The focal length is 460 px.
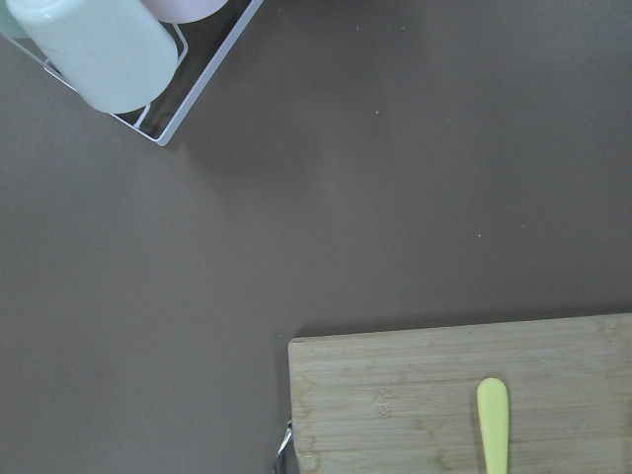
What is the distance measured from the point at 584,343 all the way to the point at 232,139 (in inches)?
12.80

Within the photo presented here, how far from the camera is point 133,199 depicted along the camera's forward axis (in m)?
0.401

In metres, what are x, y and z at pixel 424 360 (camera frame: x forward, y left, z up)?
(0.353, -0.083, -0.093)

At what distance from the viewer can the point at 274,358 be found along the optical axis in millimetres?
377

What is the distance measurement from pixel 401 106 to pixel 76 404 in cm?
37.3

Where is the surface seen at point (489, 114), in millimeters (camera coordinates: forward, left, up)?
(386, -145, 106)

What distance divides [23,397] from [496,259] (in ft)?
1.356

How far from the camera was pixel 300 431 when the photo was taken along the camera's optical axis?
1.163 ft

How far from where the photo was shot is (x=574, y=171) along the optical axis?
0.376 metres

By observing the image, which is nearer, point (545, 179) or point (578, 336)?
point (578, 336)

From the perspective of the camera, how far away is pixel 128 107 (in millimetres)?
313

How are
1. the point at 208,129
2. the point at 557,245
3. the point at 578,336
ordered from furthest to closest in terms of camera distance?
1. the point at 208,129
2. the point at 557,245
3. the point at 578,336

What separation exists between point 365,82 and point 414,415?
0.903ft

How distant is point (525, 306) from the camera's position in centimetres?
36.8

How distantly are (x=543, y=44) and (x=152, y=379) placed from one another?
1.423 ft

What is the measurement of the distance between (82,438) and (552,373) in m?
0.380

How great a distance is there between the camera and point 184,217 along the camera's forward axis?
39.6 centimetres

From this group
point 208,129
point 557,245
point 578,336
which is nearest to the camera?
point 578,336

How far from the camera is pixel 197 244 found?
1.288 ft

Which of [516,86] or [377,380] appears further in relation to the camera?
[516,86]

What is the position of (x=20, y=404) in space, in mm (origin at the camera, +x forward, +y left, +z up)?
(388, 252, -140)

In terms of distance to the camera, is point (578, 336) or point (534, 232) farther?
point (534, 232)

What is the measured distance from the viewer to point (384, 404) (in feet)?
1.152
